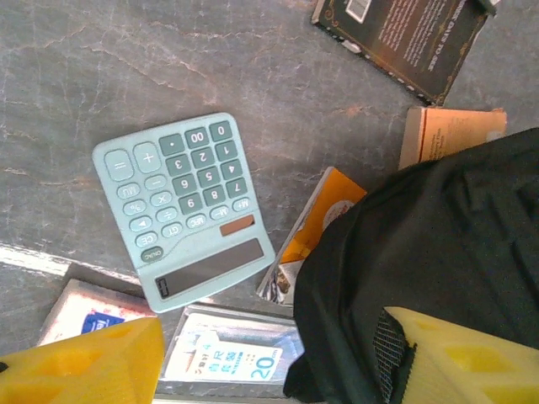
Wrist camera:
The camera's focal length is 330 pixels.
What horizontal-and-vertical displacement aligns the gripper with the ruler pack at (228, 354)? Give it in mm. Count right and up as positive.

[-45, -239]

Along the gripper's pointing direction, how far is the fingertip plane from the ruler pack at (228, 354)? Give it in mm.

186

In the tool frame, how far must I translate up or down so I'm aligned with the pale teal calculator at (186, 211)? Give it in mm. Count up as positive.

-57

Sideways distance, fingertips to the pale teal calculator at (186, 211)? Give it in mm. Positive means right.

-71

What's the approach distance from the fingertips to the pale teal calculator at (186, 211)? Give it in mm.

180

